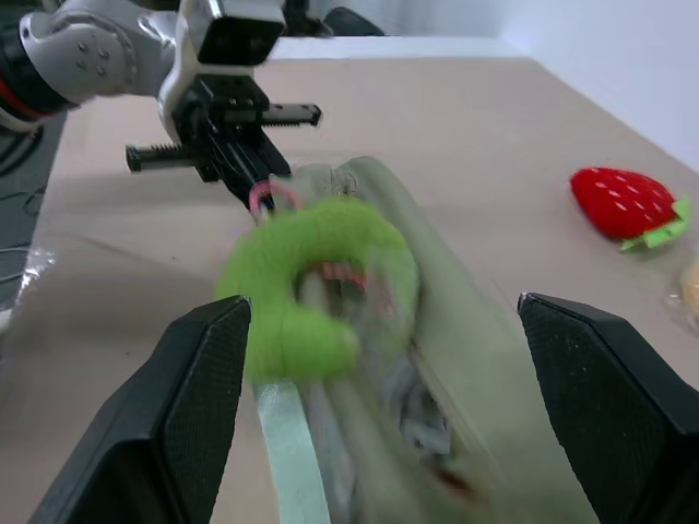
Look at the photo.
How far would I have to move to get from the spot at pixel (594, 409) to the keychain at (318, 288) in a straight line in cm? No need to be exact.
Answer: approx 12 centimeters
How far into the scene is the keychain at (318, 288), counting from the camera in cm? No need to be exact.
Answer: 18 centimeters, roughly.
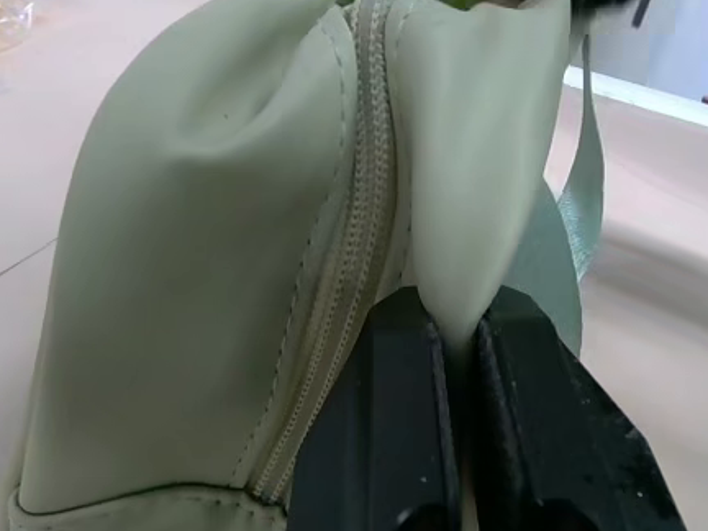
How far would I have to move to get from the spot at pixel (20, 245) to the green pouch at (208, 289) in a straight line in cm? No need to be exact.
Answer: approx 23 centimeters
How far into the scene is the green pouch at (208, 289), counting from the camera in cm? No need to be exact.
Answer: 10 centimeters, roughly.
